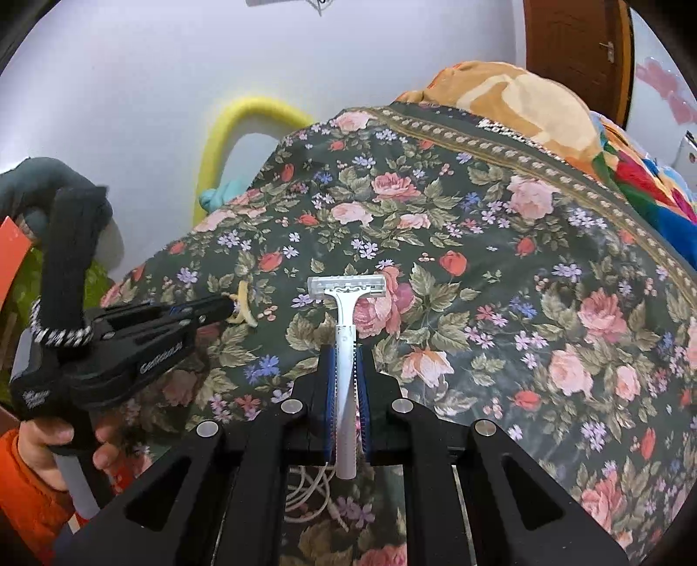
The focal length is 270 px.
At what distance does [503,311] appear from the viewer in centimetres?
19.0

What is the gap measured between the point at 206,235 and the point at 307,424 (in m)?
0.27

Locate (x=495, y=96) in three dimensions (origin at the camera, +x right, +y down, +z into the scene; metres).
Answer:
(0.241, -0.296, 0.284)

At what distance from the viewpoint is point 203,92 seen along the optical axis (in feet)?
1.95

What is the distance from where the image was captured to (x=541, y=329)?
172 mm

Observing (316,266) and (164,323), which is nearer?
(164,323)

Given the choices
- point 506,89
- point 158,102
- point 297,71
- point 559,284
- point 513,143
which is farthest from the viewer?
point 297,71

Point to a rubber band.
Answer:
(244,304)

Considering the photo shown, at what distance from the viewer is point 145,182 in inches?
25.73

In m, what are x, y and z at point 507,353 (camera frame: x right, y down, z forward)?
(0.127, 0.050, 0.171)

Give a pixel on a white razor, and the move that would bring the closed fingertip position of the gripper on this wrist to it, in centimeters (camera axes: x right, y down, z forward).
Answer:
(346, 314), offset (0.2, -2.3, 1.2)

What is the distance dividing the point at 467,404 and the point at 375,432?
127mm

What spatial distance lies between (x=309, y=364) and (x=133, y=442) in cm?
17.3

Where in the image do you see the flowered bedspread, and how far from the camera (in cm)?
(500, 270), 21.3 cm

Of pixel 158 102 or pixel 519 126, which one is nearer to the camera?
pixel 519 126

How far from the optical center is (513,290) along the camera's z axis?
197mm

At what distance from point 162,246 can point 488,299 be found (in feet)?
3.29

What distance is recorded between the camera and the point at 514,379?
15.8cm

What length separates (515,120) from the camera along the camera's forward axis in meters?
0.27

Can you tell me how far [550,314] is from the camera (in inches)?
6.93
